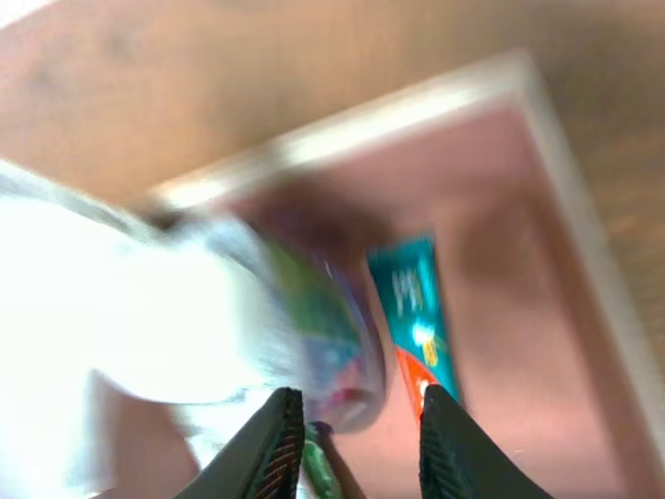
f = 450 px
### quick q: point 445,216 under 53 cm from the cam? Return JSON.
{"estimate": true}

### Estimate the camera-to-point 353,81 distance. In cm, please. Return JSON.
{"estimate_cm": 27.2}

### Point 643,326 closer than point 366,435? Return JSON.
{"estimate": true}

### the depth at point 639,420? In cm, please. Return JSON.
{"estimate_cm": 17.6}

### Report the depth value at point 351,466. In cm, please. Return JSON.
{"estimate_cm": 21.4}

